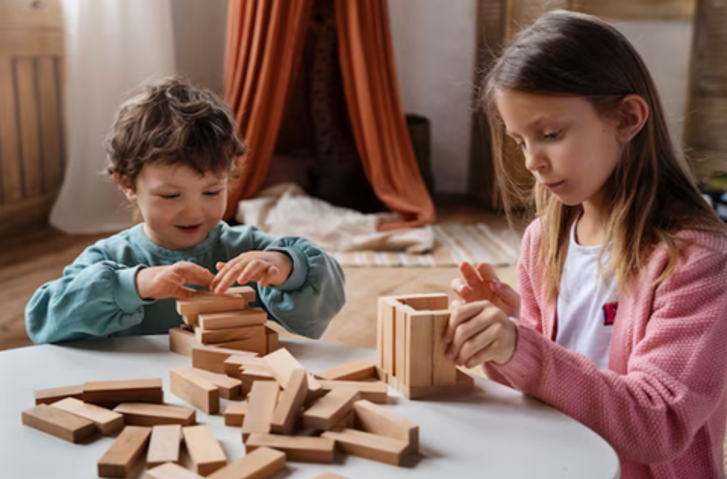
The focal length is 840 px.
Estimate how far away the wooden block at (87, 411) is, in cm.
86.0
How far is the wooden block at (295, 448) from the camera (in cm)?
78.3
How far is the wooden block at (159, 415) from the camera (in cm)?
87.1
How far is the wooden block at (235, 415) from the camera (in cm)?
86.2
